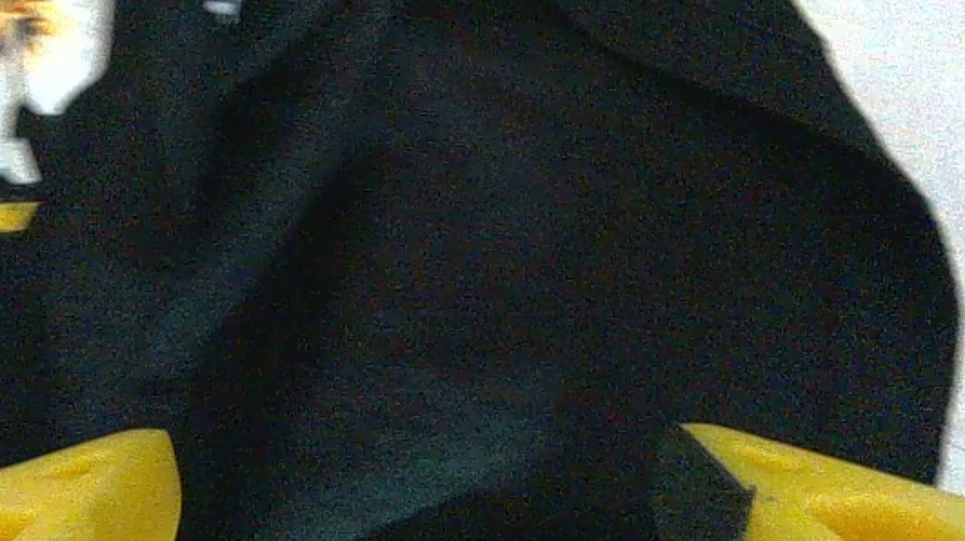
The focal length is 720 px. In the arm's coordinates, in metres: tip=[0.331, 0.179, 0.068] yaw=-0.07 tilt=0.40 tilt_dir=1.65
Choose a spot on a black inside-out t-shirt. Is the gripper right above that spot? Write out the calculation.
Black inside-out t-shirt: pixel (451, 249)
Where the gripper would land: (429, 371)
Offset right in the picture ≈ 0.004 m
Offset up in the picture ≈ 0.022 m
Picture right, in the arm's axes = (cos(yaw), sin(yaw)) = (cos(-0.07), sin(-0.07)) = (0.998, -0.070)
Picture up, in the arm's axes = (-sin(yaw), cos(yaw)) = (0.070, 0.998)
Move = offset right · picture right + offset up · picture up = 0.004 · (0.998, -0.070) + 0.022 · (0.070, 0.998) = (0.006, 0.022) m
Goal = tip + move = (0.331, 0.179) + (0.006, 0.022) = (0.337, 0.201) m
Distance to move = √(0.006² + 0.022²) = 0.023 m
Lined up (within 0.02 m)? 0.023 ≥ 0.02, so no
